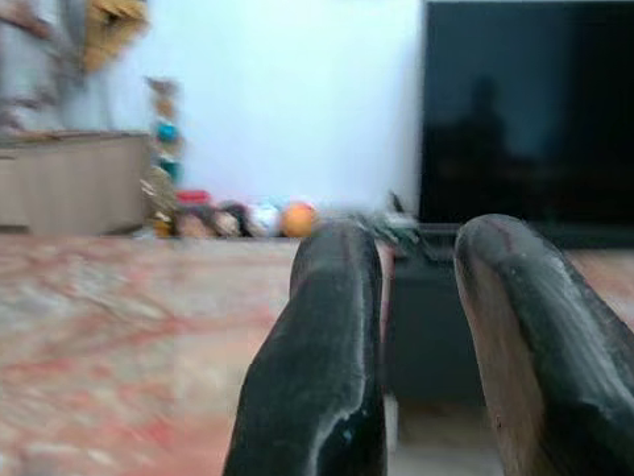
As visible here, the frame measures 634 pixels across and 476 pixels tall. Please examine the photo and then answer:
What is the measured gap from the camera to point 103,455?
0.39 m

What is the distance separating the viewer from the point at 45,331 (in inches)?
23.98

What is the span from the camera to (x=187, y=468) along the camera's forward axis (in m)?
0.37

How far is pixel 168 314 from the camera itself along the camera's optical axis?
65.2 cm

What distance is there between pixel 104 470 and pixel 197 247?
2.022 ft

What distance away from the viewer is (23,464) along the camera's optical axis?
0.38 m

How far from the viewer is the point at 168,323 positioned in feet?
2.05

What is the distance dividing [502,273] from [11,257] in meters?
1.01

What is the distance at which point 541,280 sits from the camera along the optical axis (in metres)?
0.07

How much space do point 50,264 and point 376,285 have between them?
3.018ft

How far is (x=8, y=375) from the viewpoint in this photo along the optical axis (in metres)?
0.51

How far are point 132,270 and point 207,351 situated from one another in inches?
13.36

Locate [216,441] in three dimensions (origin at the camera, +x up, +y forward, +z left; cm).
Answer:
(-15.3, 39.7, 7.5)

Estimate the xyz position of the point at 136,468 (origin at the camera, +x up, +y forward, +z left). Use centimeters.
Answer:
(-16.1, 36.9, 12.5)

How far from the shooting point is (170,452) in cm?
38.5

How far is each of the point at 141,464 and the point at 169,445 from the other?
25 mm

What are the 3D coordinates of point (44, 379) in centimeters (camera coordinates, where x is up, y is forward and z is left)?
(-13.1, 50.0, 25.3)
